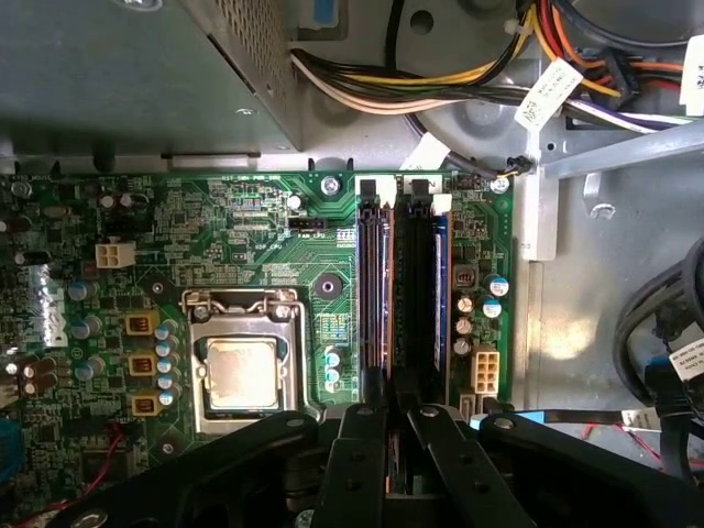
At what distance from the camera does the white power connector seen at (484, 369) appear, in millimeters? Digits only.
184
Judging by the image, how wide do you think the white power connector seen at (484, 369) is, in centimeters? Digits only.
1.2
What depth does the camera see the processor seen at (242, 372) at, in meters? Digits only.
0.190
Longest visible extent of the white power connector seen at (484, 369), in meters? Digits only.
0.020
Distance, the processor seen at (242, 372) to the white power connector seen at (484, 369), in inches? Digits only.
4.1
